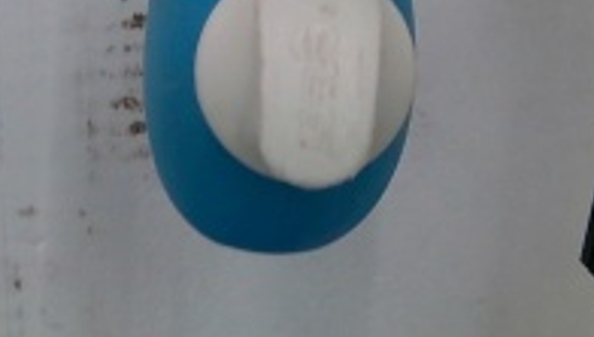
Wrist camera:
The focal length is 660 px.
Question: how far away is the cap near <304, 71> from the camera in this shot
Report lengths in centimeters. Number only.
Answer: 8.8

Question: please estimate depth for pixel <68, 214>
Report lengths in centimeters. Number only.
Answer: 27.7

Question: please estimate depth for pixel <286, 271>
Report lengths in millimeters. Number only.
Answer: 295

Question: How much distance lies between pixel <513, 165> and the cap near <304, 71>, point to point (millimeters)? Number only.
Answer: 237

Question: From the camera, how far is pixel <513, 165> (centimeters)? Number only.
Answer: 30.6

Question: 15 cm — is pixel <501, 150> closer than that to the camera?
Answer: No

